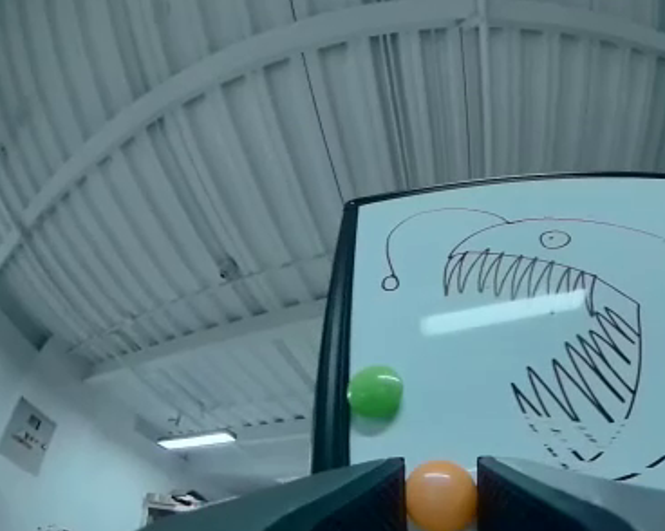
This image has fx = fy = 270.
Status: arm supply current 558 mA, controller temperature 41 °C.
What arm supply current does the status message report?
The reported arm supply current is 558 mA.
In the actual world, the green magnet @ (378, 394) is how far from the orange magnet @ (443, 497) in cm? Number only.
5.8
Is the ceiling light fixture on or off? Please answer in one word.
On
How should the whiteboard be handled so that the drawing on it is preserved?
Avoid wiping the drawn surface.
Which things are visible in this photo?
A whiteboard with a fish drawing, a green round object, an orange ball-like object, gripper fingers, a ceiling light and a corrugated ceiling are visible.
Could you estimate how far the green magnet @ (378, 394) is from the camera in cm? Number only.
12.4
